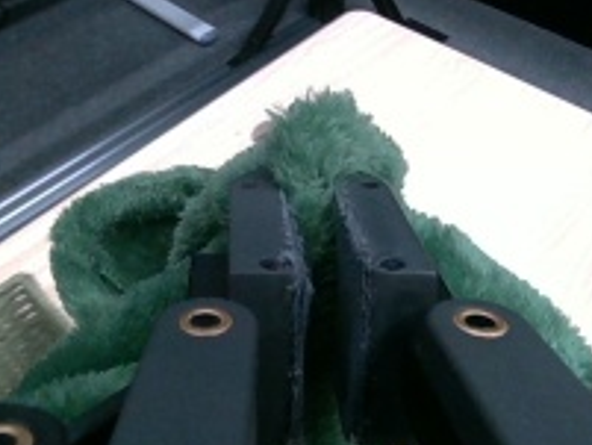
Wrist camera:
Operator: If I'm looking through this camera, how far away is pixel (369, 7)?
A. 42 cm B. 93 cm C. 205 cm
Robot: C
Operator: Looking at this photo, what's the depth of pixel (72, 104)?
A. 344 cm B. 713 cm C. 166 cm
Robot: C
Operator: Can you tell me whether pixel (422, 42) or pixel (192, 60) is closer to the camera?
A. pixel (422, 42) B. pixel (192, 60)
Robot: A
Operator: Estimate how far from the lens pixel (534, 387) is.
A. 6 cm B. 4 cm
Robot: A
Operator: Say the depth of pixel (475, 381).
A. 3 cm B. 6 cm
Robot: B
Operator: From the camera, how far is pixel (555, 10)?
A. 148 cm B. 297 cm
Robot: A
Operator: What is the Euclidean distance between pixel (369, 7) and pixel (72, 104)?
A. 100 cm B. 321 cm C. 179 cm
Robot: A
